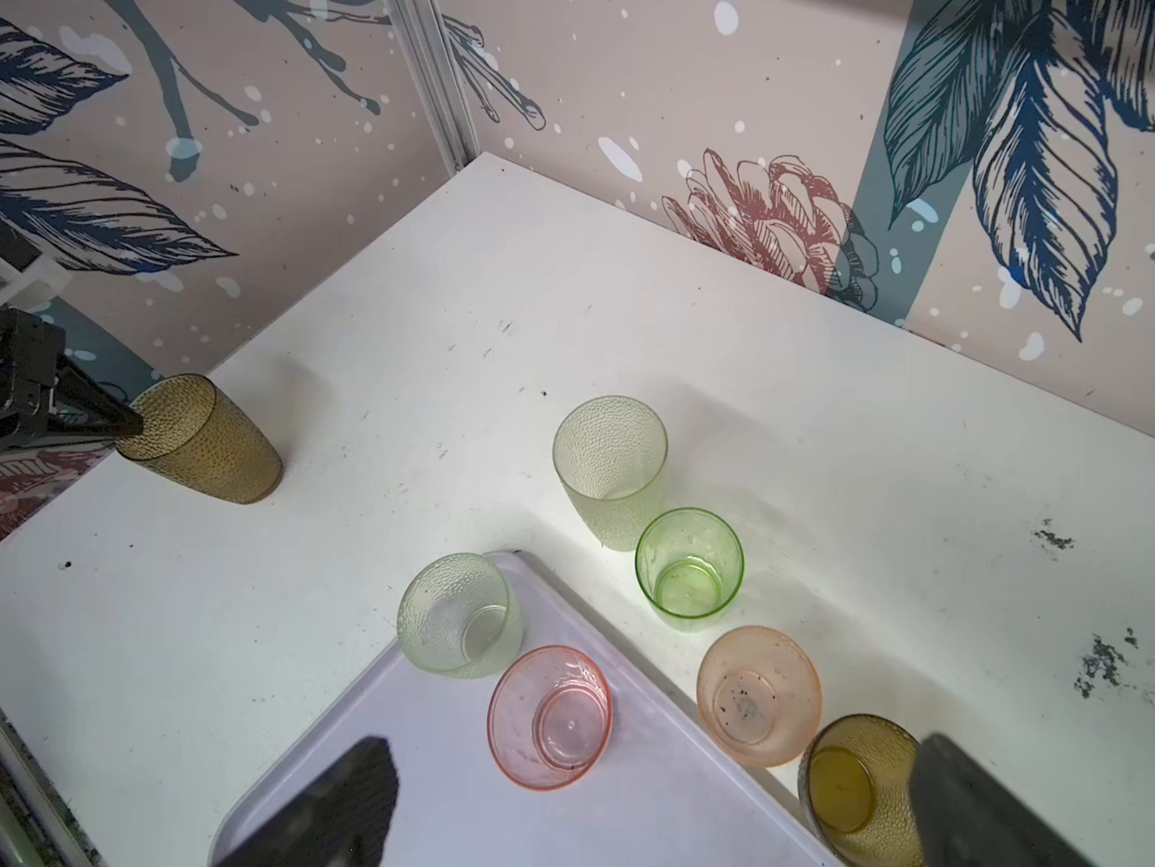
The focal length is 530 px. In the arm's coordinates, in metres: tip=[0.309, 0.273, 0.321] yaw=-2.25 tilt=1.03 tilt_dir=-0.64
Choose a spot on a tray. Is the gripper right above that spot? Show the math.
Tray: at (664, 847)
Where the gripper would land: (678, 797)
Offset right in the picture ≈ -0.011 m
Offset up in the picture ≈ -0.025 m
Picture right, in the arm's axes = (cos(yaw), sin(yaw)) = (cos(-2.25), sin(-2.25)) = (-0.628, -0.778)
Picture up, in the arm's axes = (-sin(yaw), cos(yaw)) = (0.778, -0.628)
Move = offset right * picture right + offset up * picture up = -0.011 * (-0.628, -0.778) + (-0.025) * (0.778, -0.628) = (-0.013, 0.024) m
New position = tip + move = (0.309, 0.273) + (-0.013, 0.024) = (0.296, 0.297) m
Distance to move = sqrt((-0.013)^2 + 0.024^2) = 0.027 m
Lined up (within 0.02 m)? 0.027 >= 0.02, so no
